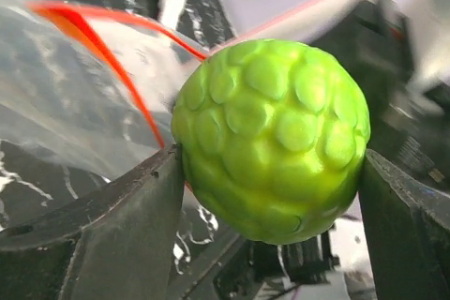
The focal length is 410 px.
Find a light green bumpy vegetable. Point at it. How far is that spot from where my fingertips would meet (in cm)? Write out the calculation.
Where the fingertips would meet: at (270, 158), depth: about 14.9 cm
Light green bumpy vegetable: at (271, 139), depth: about 12.5 cm
Forward = object depth - fingertip depth = 12.5 - 14.9 = -2.4 cm
Right of the fingertips: about 0.1 cm
Down from the fingertips: about -0.9 cm
Total distance = sqrt(forward^2 + right^2 + down^2) = sqrt((-2.4)^2 + 0.1^2 + (-0.9)^2) = 2.6 cm
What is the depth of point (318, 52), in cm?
13.8
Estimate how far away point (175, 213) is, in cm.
13.2
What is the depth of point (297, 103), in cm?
12.7
